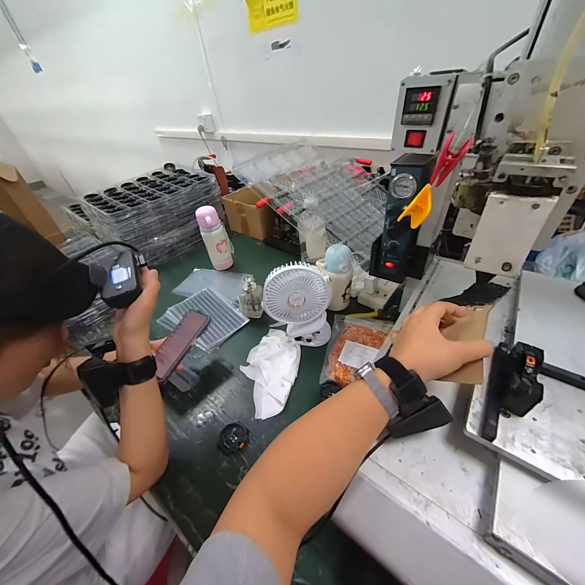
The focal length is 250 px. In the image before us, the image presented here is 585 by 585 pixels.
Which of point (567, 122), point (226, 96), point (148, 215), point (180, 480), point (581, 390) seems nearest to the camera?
point (567, 122)

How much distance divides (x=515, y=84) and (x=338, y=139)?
0.79 m

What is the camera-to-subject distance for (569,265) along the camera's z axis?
0.66m

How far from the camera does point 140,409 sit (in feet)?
1.17

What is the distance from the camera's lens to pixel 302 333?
0.62 metres

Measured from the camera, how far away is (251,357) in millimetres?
593

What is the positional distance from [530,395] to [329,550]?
1.075 feet

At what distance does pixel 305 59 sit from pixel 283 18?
0.483 feet

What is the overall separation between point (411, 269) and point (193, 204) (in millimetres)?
854

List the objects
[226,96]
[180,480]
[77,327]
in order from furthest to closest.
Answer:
[226,96], [77,327], [180,480]

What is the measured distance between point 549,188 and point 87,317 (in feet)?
3.12

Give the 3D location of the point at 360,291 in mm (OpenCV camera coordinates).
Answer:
(197, -3, 727)

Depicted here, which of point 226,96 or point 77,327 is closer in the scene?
point 77,327

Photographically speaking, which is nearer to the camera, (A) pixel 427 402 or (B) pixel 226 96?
(A) pixel 427 402

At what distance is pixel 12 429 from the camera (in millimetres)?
413

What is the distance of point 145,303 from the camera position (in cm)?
35.5

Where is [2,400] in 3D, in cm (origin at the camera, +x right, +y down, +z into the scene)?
(-37.8, 14.1, 32.7)

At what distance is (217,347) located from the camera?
0.63m

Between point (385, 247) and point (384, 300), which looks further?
point (384, 300)

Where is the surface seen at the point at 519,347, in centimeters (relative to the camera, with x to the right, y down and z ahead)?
(28.5, 6.9, 31.6)

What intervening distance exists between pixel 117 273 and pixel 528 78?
0.55m

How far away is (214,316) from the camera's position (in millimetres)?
706

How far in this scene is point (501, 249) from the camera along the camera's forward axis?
0.945 ft
